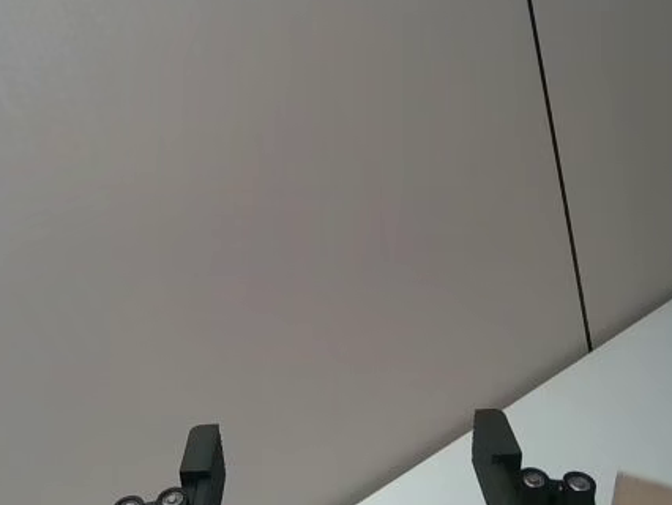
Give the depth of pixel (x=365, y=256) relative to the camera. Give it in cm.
40.9 cm
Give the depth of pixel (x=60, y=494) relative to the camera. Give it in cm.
34.1 cm
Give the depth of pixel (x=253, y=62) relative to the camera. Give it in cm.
35.4 cm
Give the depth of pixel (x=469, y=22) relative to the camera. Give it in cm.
42.0 cm
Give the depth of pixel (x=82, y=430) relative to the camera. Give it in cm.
34.1 cm
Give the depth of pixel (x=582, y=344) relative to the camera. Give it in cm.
51.9 cm
